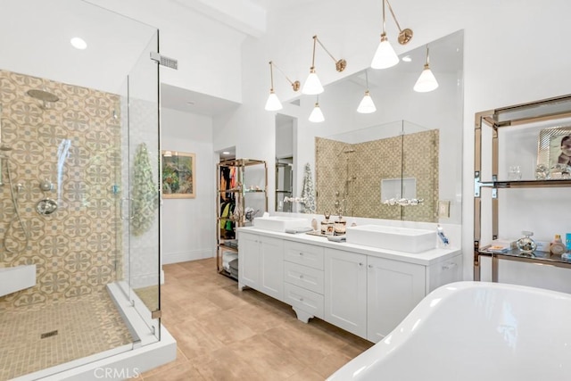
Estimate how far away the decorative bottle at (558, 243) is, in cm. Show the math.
Edges: (557, 234), (558, 255)
True size ≈ 12.6 cm
Size in pixels = √((558 − 557)² + (255 − 234)²) = 21 px
Focal length ≈ 270 px
Depth = focal length × true size / size in pixels = 270 × 12.6 / 21 = 162.0 cm
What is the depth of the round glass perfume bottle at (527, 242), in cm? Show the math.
Edges: (526, 230), (526, 254)
True size ≈ 14.3 cm
Size in pixels = 254 − 230 = 24 px
Depth = focal length × true size / size in pixels = 270 × 14.3 / 24 = 160.9 cm
